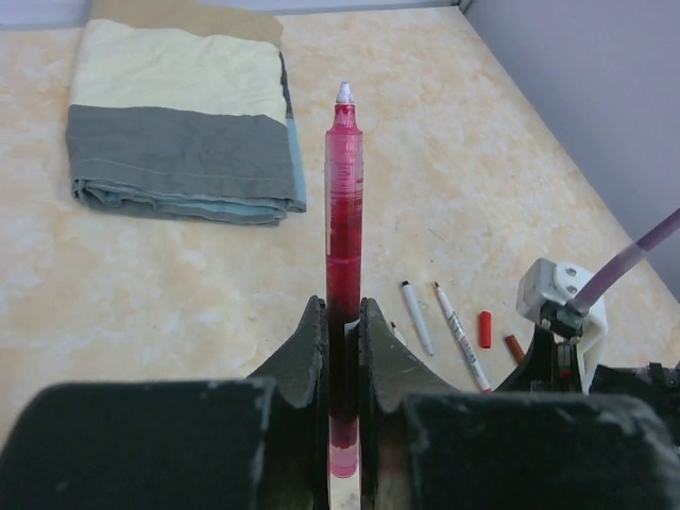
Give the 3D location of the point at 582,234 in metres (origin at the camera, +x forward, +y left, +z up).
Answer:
(0.638, -0.367, 0.033)

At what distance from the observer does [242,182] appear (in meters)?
0.401

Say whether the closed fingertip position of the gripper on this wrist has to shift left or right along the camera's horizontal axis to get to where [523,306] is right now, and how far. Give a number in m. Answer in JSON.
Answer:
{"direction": "right", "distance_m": 0.109}

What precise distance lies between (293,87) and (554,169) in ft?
1.456

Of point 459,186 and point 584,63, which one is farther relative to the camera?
point 584,63

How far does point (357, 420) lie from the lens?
0.129 metres

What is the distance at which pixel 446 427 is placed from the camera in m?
0.033

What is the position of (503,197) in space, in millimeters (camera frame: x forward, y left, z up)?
(598, -228, 85)

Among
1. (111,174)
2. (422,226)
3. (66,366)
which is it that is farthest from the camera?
(422,226)

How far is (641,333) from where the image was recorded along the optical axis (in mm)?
596

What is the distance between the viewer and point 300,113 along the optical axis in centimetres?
51.0

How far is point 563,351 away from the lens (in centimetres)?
26.7

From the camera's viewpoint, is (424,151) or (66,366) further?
(424,151)

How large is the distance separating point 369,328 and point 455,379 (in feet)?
1.204

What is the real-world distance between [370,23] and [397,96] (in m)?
0.146

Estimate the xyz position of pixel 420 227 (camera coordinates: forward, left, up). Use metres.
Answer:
(0.510, -0.092, 0.034)

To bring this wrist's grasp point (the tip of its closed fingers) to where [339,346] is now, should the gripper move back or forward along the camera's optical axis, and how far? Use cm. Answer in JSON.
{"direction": "back", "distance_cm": 3.0}

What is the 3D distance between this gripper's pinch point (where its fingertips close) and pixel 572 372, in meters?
0.189

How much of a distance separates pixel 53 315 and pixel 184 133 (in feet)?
0.641

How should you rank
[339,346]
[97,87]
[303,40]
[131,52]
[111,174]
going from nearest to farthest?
1. [339,346]
2. [111,174]
3. [97,87]
4. [131,52]
5. [303,40]

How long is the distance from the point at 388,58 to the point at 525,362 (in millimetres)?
495

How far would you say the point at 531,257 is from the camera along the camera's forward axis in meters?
0.570

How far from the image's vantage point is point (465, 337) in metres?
0.469

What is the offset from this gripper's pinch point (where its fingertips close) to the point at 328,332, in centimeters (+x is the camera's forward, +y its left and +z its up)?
(-3.6, 0.5, -0.2)

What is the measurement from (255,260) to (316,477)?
1.146 ft

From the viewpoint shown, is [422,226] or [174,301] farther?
[422,226]

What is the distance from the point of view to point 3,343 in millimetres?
302
